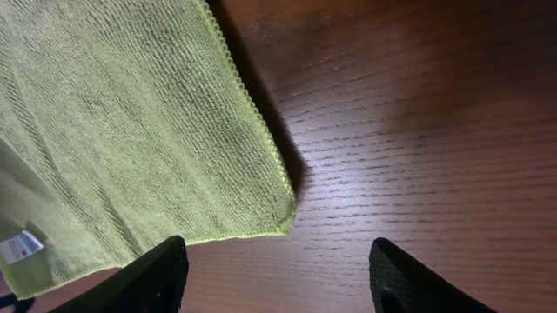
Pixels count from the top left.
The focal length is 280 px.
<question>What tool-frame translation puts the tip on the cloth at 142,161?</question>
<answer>Left 7.8 cm; up 0.0 cm; forward 7.5 cm</answer>
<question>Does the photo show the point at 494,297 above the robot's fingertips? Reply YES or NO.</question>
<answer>NO</answer>
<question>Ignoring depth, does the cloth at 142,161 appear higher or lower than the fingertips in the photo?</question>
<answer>Higher</answer>
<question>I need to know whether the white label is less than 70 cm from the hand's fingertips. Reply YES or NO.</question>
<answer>YES</answer>
